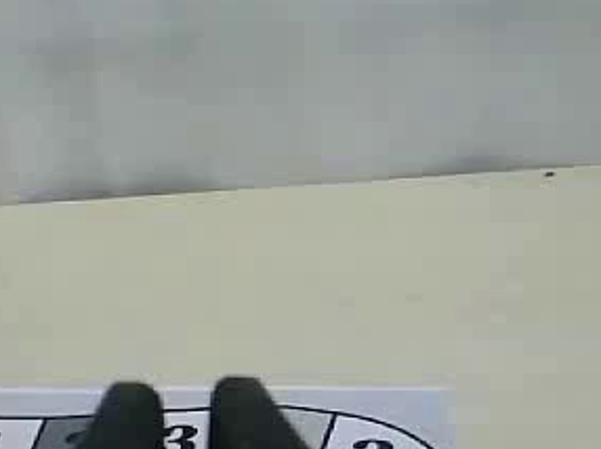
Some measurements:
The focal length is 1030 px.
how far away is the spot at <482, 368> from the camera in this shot 0.520 m
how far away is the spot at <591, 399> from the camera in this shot 0.494 m
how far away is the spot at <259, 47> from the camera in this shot 0.694 m
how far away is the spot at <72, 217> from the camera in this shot 0.714 m
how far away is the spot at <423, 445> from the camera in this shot 0.469 m
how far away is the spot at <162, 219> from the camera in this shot 0.699 m
